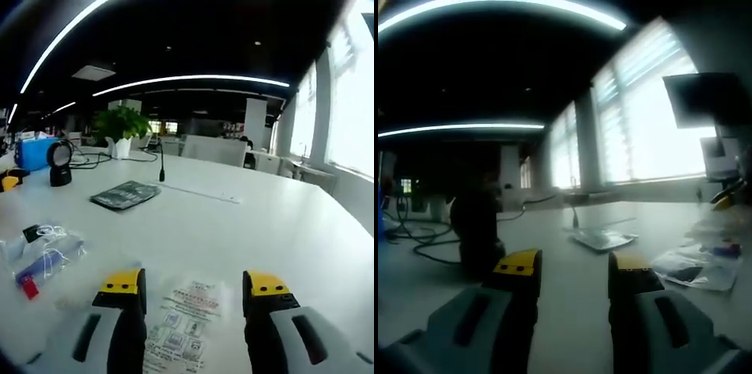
The distance between the lens and the tabletop @ (254,226) is thirty centimetres.
The real-world distance between pixel (124,165) and the tabletop @ (254,226) is approximately sixty-two centimetres.
Pixel (221,208) lies at a distance from pixel (341,177) of about one hundred forty-seven centimetres.
The distance from the camera to pixel (241,215) comes out to thirty-five centimetres.
